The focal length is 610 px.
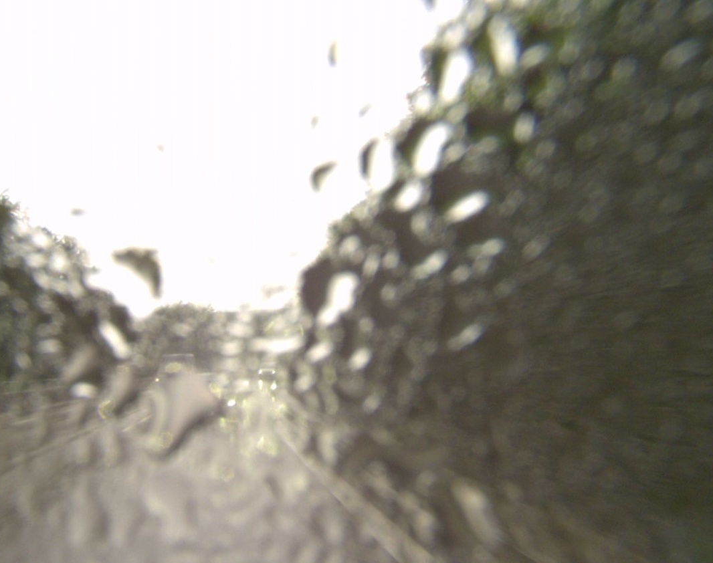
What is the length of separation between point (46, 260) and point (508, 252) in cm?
4883

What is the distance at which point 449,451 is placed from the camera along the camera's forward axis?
822 cm

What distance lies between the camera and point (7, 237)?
41.2m

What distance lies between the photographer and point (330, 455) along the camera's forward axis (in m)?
10.9

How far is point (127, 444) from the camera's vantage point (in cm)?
1232

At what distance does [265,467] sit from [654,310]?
5.99 metres

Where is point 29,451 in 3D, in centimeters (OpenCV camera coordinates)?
(-691, 350, 1131)

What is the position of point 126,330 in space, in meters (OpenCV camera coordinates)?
(-24.92, 5.02, 61.97)

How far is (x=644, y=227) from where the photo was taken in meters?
6.02

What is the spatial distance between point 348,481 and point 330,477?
433 millimetres

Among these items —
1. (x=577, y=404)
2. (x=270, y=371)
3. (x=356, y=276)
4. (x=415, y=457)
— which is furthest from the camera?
(x=270, y=371)

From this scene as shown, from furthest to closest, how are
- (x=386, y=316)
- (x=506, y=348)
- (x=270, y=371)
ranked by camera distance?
(x=270, y=371)
(x=386, y=316)
(x=506, y=348)

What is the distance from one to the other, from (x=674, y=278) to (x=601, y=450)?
1.43 m

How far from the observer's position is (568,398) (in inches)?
241

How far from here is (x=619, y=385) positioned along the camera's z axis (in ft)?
18.1

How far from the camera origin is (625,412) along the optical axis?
17.7 feet

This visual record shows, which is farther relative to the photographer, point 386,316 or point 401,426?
point 386,316

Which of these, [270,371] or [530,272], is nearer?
[530,272]

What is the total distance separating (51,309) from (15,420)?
3616 cm

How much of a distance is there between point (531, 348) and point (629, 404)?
1.81m

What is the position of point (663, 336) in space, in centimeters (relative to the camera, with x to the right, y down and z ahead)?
(220, 47, 533)

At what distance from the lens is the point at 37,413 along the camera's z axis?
67.6 ft

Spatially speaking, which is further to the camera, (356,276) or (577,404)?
(356,276)
